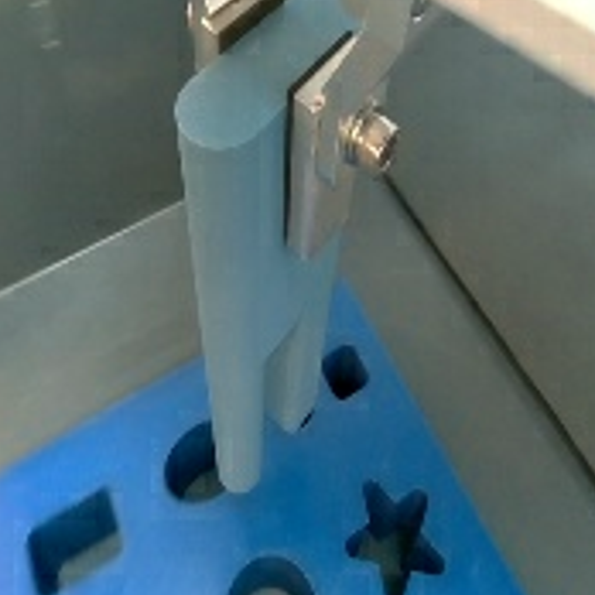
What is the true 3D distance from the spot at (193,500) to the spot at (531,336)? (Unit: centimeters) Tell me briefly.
Taking depth into account, the spot at (193,500) and the spot at (531,336) are 22.7cm apart.
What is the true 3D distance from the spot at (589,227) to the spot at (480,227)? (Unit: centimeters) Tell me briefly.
Taking depth into account, the spot at (589,227) and the spot at (480,227) are 6.7cm apart.
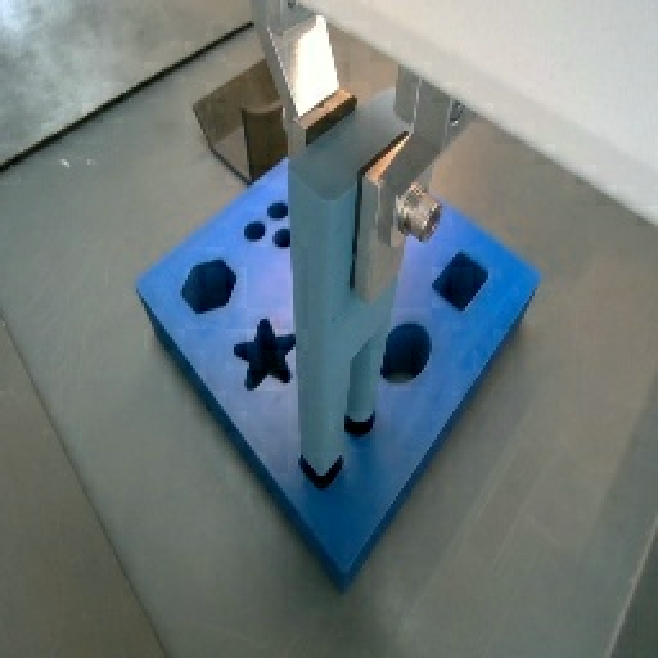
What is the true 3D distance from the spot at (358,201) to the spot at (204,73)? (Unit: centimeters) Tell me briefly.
Taking depth into account, the spot at (358,201) and the spot at (204,73) are 52.2cm apart.
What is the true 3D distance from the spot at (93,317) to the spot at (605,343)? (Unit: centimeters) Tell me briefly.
Taking depth into account, the spot at (93,317) and the spot at (605,343) are 45.3cm apart.
